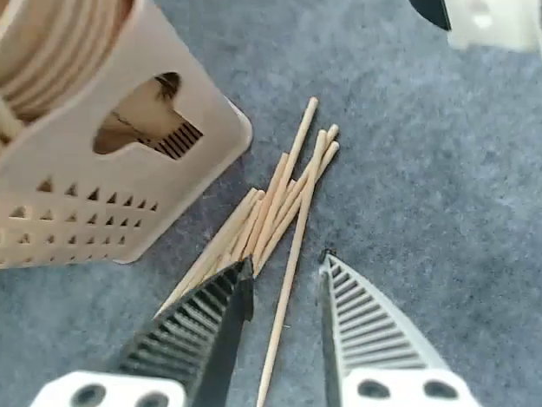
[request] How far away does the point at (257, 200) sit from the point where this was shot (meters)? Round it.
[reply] approximately 0.27 meters
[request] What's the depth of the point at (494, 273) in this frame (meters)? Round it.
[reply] approximately 0.23 meters
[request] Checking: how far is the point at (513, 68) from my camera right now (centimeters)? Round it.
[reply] approximately 25 centimeters
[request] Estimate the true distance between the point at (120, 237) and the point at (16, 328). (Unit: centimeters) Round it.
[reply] approximately 14 centimeters
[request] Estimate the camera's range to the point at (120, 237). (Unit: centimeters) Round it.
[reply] approximately 25 centimeters
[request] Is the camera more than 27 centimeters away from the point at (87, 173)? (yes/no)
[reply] no
